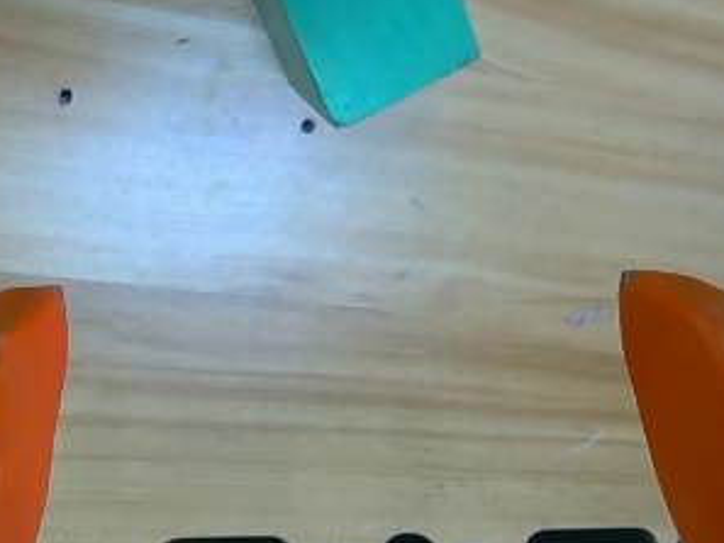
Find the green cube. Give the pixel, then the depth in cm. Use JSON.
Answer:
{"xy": [362, 3], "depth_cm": 22.0}

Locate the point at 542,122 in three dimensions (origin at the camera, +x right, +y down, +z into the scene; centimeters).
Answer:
(5.4, -4.5, 29.5)

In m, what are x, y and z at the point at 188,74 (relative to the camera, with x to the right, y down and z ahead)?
(-0.047, -0.053, 0.254)

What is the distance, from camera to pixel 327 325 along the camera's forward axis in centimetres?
29.9

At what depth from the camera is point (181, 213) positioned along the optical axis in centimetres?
27.0

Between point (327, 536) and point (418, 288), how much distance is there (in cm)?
9.7

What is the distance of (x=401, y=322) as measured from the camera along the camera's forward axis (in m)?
0.307

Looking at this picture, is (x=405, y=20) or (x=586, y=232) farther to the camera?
(x=586, y=232)

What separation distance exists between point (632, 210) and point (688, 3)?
66mm

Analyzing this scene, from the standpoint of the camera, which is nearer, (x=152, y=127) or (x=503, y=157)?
(x=152, y=127)

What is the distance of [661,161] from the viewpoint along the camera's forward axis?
313 millimetres

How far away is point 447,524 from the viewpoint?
1.143ft

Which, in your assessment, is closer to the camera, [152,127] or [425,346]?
[152,127]

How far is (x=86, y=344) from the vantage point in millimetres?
276

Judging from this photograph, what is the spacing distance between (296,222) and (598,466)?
157 mm

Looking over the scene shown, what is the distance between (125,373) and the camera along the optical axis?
28.4 cm

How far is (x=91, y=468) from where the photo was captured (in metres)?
0.293
